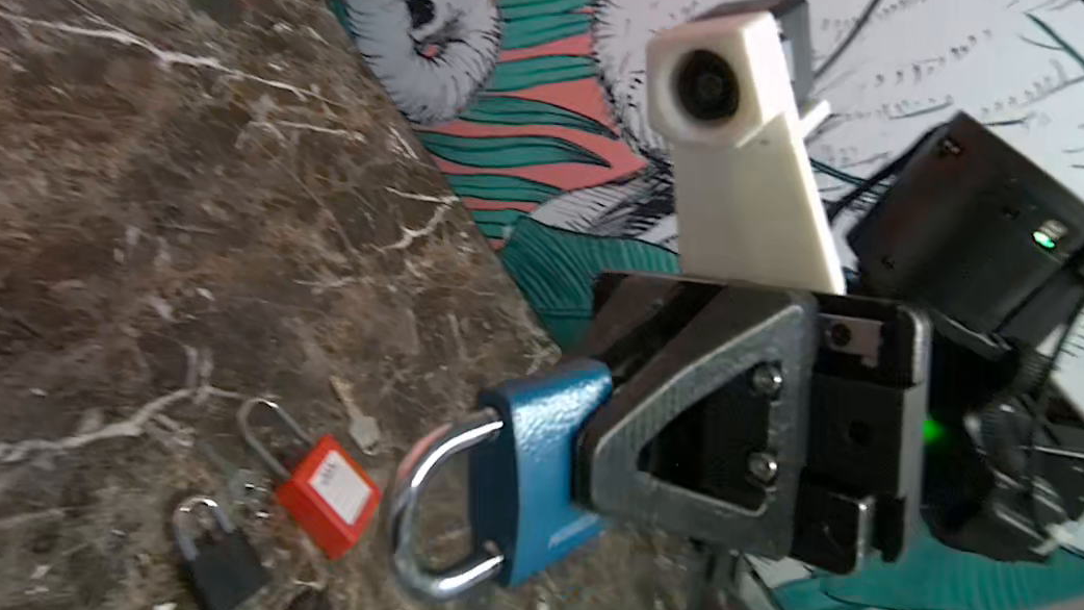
Answer: to be horizontally centred in the photo, the red padlock at (x=329, y=497) moves right.
the on-screen vertical direction for getting the black padlock at (x=223, y=566) to the key is up
Given the location of the black padlock at (x=223, y=566), the move that brings the red padlock at (x=329, y=497) there in camera terms is 3 centimetres left, 1 centimetre down and 5 centimetres back.
